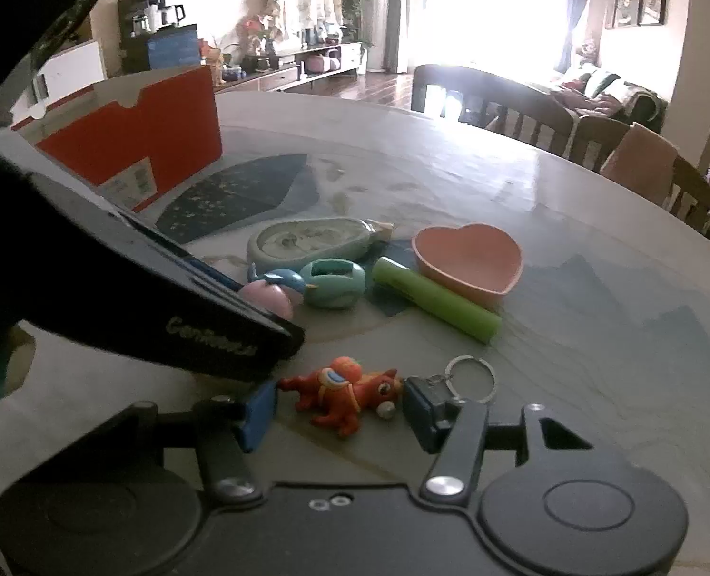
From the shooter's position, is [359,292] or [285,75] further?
[285,75]

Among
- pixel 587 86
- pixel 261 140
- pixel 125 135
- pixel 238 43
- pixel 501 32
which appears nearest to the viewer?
pixel 125 135

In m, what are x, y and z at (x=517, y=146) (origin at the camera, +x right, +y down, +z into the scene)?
(0.223, -0.196, 0.424)

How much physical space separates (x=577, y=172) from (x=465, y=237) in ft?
0.99

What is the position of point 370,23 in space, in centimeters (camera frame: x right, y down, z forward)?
(23.5, -341.1, 363.3)

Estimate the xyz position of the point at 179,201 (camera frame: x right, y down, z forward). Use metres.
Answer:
(-0.161, -0.082, 0.293)

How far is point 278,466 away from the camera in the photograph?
140 mm

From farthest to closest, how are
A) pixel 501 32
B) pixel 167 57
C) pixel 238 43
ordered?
pixel 501 32, pixel 238 43, pixel 167 57

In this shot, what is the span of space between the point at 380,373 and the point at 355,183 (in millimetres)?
203

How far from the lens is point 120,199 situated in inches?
10.04

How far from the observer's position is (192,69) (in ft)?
0.88

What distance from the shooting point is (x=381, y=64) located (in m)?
4.16

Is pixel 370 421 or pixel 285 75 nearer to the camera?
pixel 370 421

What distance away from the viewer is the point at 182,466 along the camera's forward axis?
130mm

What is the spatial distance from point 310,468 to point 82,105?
57.3 centimetres

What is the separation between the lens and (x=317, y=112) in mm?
471

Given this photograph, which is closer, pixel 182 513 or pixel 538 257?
pixel 182 513

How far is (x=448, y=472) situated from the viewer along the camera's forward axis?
61 mm

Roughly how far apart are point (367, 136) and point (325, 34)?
396.9 cm

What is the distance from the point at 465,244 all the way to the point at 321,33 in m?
4.14

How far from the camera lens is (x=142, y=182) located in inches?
10.77

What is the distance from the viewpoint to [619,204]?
0.34 m

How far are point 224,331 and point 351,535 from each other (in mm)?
56
